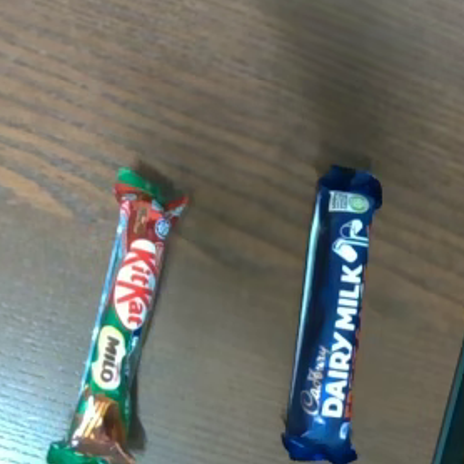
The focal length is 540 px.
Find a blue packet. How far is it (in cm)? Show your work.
Pixel: (316, 438)
Edge pixels: (318, 459), (346, 168)
Size in the image = sqrt((346 - 318)^2 + (459 - 168)^2) = 292 px
Real size: about 14.2 cm
Depth = focal length * real size / size in the image = 540 * 14.2 / 292 = 26.3 cm
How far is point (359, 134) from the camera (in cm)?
29.5
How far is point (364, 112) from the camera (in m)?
0.296
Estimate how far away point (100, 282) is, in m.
0.272
